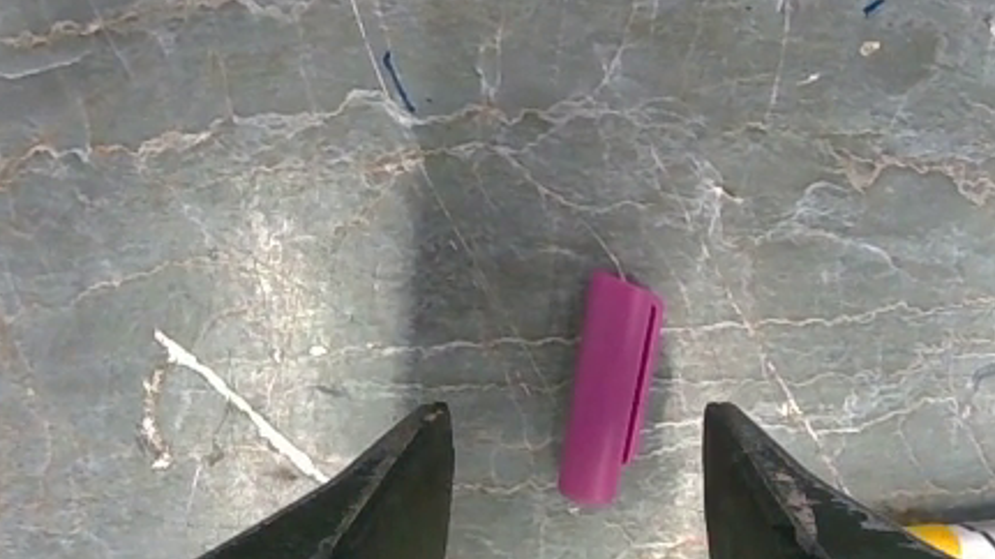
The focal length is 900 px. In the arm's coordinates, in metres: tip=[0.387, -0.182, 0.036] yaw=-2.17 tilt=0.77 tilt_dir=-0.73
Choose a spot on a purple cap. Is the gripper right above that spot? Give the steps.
Purple cap: pixel (624, 315)
Going straight down, the gripper lands at: (566, 404)
Error right in the image ≈ 0.010 m
Error up in the image ≈ 0.017 m
Image right, in the arm's axes = (cos(yaw), sin(yaw)) = (cos(-2.17), sin(-2.17)) = (-0.564, -0.826)
Image up, in the arm's axes = (-sin(yaw), cos(yaw)) = (0.826, -0.564)
Move = error right · image right + error up · image up = 0.010 · (-0.564, -0.826) + 0.017 · (0.826, -0.564) = (0.008, -0.018) m
Goal = tip + move = (0.387, -0.182) + (0.008, -0.018) = (0.395, -0.200) m
Length of the move = √(0.008² + (-0.018)²) = 0.01970 m
Lined up (within 0.02 m)? 0.01970 < 0.02, so yes
